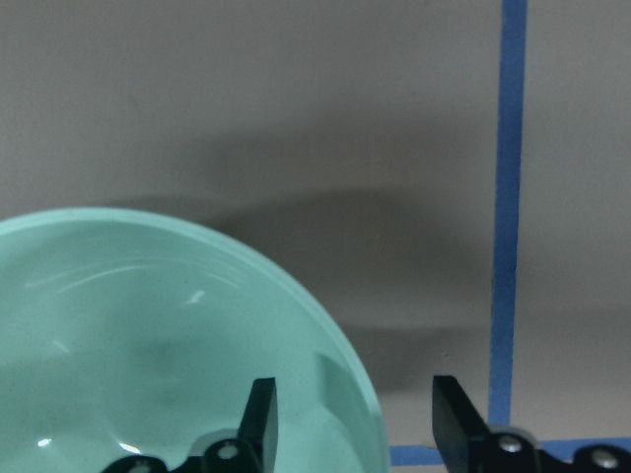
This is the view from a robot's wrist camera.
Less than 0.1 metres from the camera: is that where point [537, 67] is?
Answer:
nope
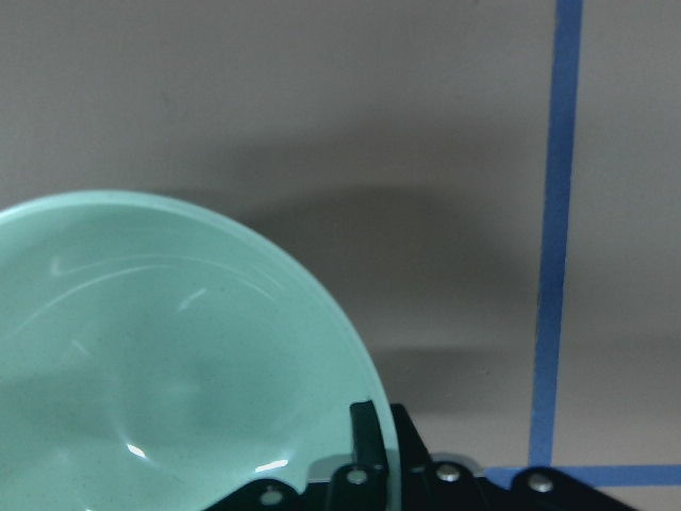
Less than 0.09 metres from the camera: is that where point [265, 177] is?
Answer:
nope
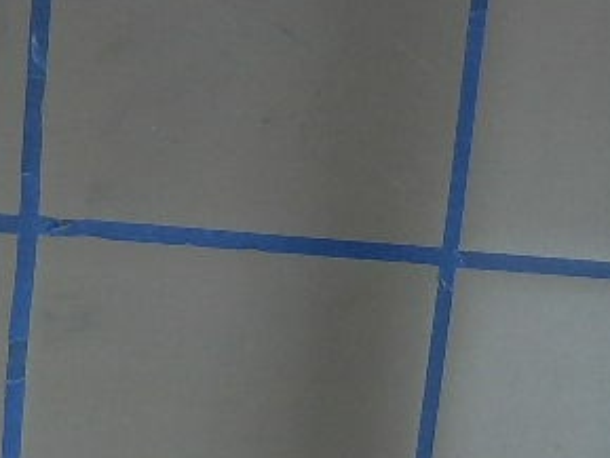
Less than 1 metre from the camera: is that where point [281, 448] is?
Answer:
yep
